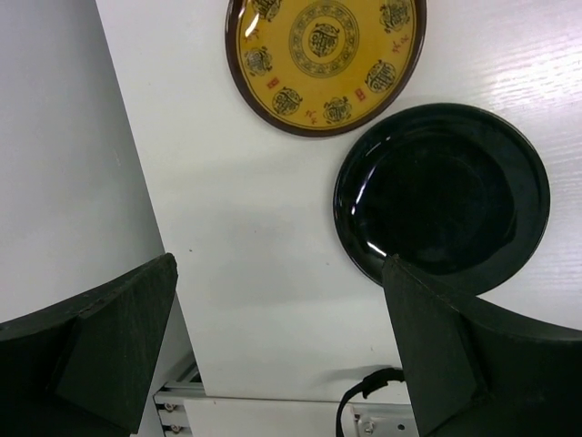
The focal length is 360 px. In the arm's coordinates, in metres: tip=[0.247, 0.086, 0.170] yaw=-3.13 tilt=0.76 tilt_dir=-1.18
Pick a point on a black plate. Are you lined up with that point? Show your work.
Black plate: at (443, 196)
Going straight down, the gripper lands at: (345, 211)
Offset right in the picture ~ 0.072 m
Offset up in the picture ~ 0.013 m
Picture right, in the arm's axes = (cos(yaw), sin(yaw)) = (cos(-3.13), sin(-3.13)) = (-1.000, -0.012)
Picture up, in the arm's axes = (-sin(yaw), cos(yaw)) = (0.012, -1.000)
Move = offset right * picture right + offset up * picture up = 0.072 * (-1.000, -0.012) + 0.013 * (0.012, -1.000) = (-0.072, -0.014) m
Target = tip + move = (0.247, 0.086) + (-0.072, -0.014) = (0.175, 0.072) m
Length of the move = sqrt((-0.072)**2 + (-0.014)**2) = 0.073 m
Lined up (within 0.02 m)? 0.073 >= 0.02, so no
